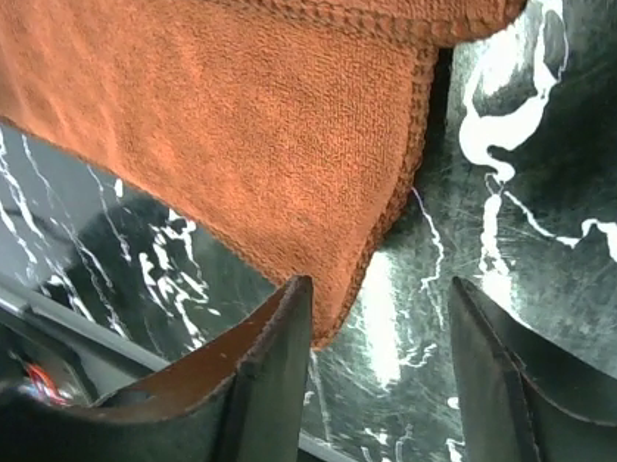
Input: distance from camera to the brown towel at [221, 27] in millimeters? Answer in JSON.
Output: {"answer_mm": 165}
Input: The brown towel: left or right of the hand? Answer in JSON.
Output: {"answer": "left"}
